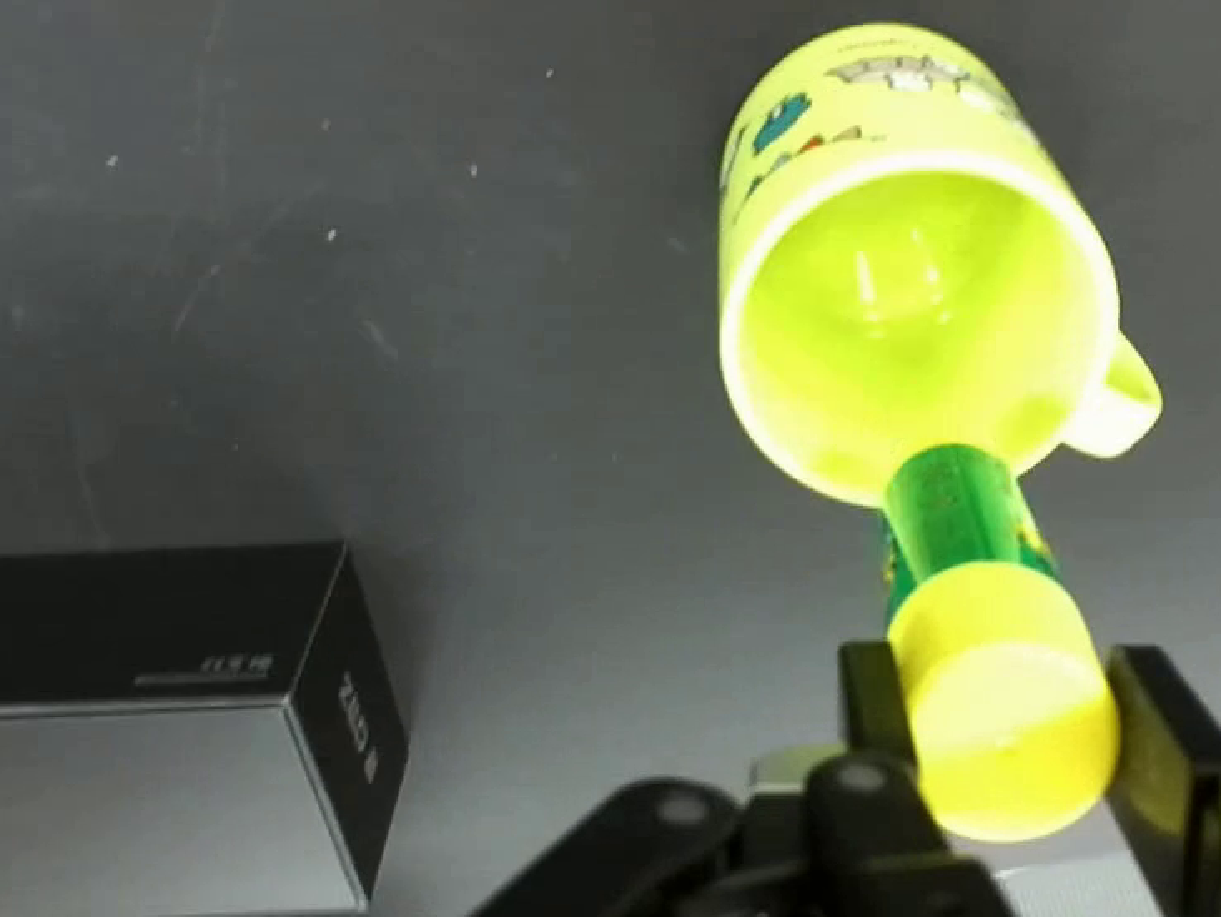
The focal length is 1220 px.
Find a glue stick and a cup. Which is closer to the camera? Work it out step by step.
Glue stick: at (959, 508), depth ≈ 19.5 cm
Cup: at (867, 127), depth ≈ 25.5 cm
Compare the depths: 19.5 < 25.5
Closer: glue stick
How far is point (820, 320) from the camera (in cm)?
32.9
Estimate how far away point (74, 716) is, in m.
0.351
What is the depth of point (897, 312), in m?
0.336
